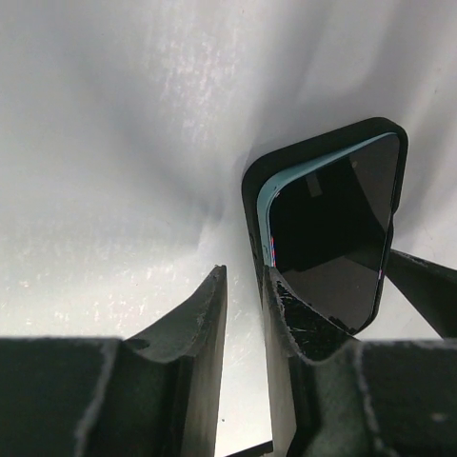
Operator: Is the gripper's aim off the dark soft-rimmed phone case at column 350, row 135 by no more than 0.04 m?
Robot: no
Operator: what depth is the dark soft-rimmed phone case at column 350, row 135 at
Robot: 0.148 m
